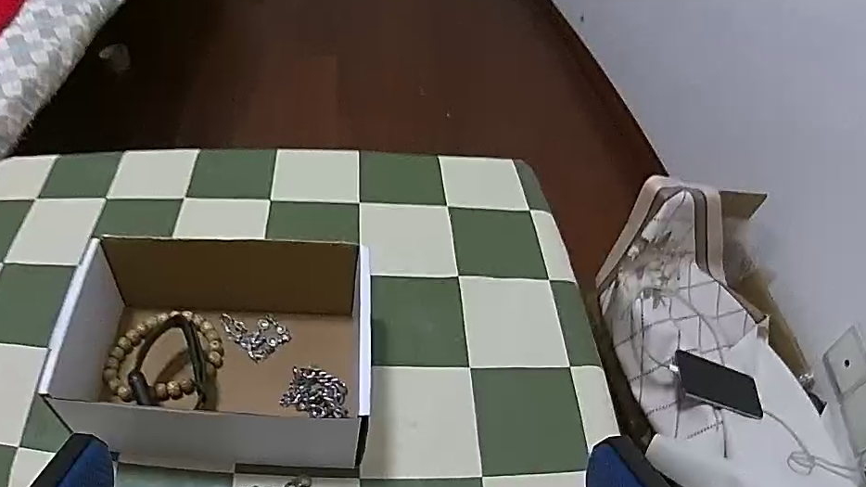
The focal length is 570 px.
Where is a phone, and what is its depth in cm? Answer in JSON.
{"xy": [705, 380], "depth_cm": 65.1}
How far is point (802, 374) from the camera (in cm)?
66.8
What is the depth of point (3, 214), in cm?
46.6
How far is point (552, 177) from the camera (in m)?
1.248
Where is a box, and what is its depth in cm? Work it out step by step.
Position in the image: (313, 284)
Opposite edges: (203, 468), (208, 239)
Size in pixels = sqrt((208 - 203)^2 + (468 - 239)^2) = 229 px
Actual size: about 14.5 cm
Distance from the camera = focal length * actual size / size in pixels = 570 * 14.5 / 229 = 36.1 cm
